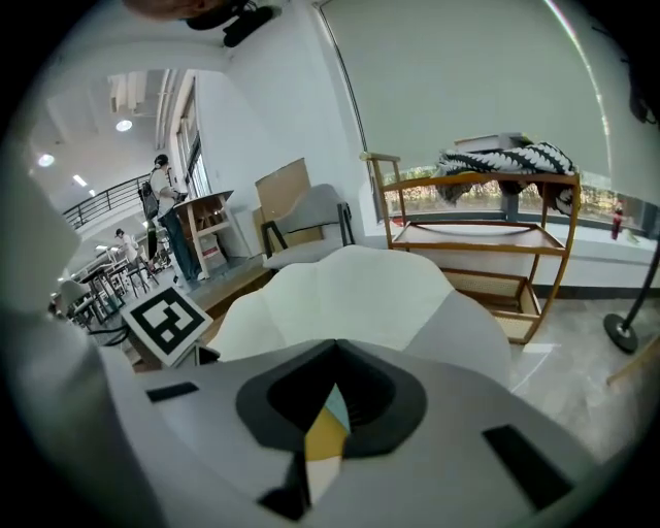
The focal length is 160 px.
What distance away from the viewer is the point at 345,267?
0.56 meters

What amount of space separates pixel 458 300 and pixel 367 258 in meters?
0.31

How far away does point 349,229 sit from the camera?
80.0 centimetres

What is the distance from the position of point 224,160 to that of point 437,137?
89.81 inches

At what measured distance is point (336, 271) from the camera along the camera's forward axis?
56.8 cm

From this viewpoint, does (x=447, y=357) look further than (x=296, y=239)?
No

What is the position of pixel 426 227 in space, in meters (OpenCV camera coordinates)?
(0.480, -0.187, 0.729)

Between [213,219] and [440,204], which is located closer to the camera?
[440,204]

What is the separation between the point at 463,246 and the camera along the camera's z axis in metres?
0.44

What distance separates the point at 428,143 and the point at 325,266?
95.8 centimetres

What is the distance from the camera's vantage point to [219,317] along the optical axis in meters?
1.04

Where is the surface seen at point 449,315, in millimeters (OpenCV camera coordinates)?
(296, 133, 336)

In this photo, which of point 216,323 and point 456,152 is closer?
point 456,152

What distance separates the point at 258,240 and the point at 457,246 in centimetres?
181.5

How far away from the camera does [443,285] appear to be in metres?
0.39

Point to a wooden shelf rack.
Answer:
(484, 236)

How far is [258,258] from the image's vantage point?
1698 millimetres

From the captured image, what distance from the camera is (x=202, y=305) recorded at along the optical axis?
101.8 centimetres
